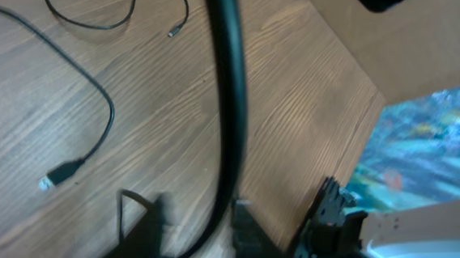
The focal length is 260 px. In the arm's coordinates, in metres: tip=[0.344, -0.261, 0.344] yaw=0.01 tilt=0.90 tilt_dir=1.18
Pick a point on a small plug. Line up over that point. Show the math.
Small plug: pixel (63, 172)
Where the gripper would land: (98, 206)
Error right in the picture ~ -0.055 m
Error up in the picture ~ 0.047 m
Picture right, in the arm's axes = (cos(yaw), sin(yaw)) = (cos(0.01), sin(0.01)) = (1.000, 0.010)
Picture up, in the arm's axes = (-sin(yaw), cos(yaw)) = (-0.010, 1.000)
Move = error right * picture right + error up * picture up = -0.055 * (1.000, 0.010) + 0.047 * (-0.010, 1.000) = (-0.055, 0.046) m
Goal = tip + move = (0.344, -0.261) + (-0.055, 0.046) = (0.289, -0.215) m
Distance to move = sqrt((-0.055)**2 + 0.046**2) = 0.072 m
Already lined up (within 0.02 m)? 0.072 >= 0.02, so no
